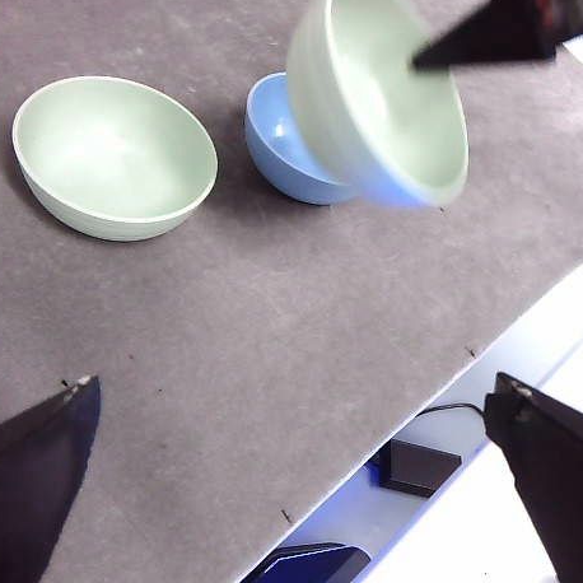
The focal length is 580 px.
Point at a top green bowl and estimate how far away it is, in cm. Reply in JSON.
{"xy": [382, 124], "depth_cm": 43.4}
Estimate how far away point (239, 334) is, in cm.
42.2
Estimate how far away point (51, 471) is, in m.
0.108
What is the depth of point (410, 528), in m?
0.387
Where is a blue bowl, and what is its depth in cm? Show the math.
Pixel: (285, 176)
Opposite edges: (252, 89), (321, 204)
Span in the image = √((321 − 252)² + (204 − 89)²) = 134 px
Physical span ≈ 11.6 cm
Depth = focal length × physical span / span in the image = 580 × 11.6 / 134 = 50.2 cm
